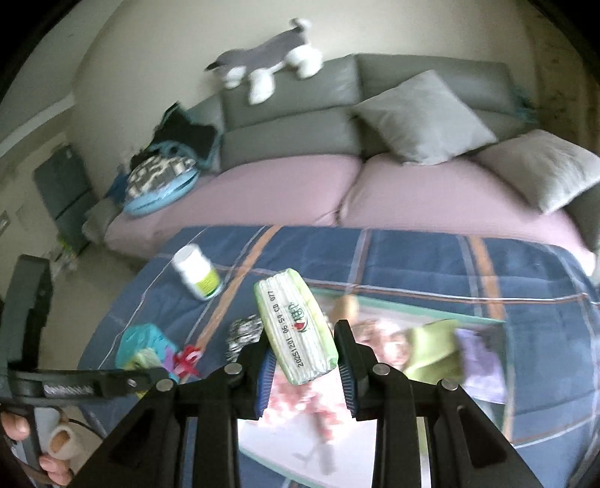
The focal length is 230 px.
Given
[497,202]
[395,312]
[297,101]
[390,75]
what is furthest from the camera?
[297,101]

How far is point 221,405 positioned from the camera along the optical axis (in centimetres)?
6.0

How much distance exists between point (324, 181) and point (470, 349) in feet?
2.051

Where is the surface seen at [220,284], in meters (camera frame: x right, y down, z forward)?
(-0.156, 0.038, 0.412)

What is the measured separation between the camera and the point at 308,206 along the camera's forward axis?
1.955ft

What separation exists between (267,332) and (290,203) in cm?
55.7

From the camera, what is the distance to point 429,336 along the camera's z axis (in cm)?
24.3

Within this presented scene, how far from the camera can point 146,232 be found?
861 millimetres

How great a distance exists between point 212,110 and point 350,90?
2.676ft

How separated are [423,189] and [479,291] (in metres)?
0.336

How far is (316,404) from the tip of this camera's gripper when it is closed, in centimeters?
13.7

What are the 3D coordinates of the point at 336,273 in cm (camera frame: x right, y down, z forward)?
(5.3, 1.4, 37.3)

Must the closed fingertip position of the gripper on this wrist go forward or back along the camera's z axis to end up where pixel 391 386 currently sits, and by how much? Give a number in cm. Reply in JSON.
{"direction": "back", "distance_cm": 6.2}

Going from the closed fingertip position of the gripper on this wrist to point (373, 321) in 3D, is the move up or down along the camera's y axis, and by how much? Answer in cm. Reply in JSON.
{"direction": "down", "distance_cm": 2.9}

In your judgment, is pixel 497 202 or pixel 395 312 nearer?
pixel 395 312

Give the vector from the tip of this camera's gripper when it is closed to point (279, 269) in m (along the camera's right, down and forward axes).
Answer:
(-0.045, -0.027, 0.278)

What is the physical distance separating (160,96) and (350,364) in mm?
2126

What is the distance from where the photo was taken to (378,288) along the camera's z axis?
1.076 feet

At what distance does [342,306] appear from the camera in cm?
27.5

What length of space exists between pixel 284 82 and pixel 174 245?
2.967 ft

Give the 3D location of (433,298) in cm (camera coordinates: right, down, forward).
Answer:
(18.4, 4.9, 29.0)

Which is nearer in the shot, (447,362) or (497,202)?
(447,362)

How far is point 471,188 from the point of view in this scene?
46.5 centimetres

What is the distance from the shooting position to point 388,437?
0.047 m

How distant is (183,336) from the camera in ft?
1.121

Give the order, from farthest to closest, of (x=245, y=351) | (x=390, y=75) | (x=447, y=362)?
(x=390, y=75) → (x=447, y=362) → (x=245, y=351)

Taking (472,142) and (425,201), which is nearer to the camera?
(425,201)
